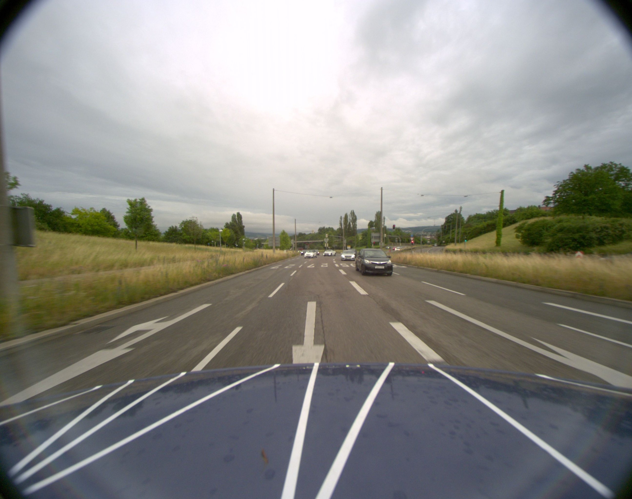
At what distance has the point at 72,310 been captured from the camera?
5085mm

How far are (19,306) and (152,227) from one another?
66.2 feet

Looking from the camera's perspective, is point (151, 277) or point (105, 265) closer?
point (151, 277)

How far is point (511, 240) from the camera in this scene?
40.4 metres

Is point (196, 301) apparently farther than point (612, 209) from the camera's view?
No

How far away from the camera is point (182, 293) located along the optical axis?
8.31 m

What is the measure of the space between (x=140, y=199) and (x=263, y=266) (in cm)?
1386

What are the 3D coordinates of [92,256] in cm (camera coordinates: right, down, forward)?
(-1558, 30, 1536)

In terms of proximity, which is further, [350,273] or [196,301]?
[350,273]

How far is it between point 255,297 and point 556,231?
129 feet

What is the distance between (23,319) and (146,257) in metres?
14.6

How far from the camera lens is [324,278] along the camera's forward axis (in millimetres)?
11792

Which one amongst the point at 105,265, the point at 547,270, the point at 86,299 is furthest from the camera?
the point at 105,265

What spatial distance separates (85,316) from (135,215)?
20.0m

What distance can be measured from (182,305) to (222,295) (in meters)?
1.66

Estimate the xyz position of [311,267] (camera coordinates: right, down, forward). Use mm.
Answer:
(-462, 1378, 19466)

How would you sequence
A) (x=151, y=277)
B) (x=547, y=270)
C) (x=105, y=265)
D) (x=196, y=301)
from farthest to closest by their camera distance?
(x=105, y=265)
(x=547, y=270)
(x=151, y=277)
(x=196, y=301)

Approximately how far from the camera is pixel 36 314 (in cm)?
473

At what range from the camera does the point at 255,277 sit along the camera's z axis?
13823 mm

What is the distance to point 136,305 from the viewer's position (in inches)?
245

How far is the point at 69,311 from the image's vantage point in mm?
5060

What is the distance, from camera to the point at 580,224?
26.0 m

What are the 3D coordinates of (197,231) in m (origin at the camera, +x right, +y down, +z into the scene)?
(-18.60, -3.26, 34.50)
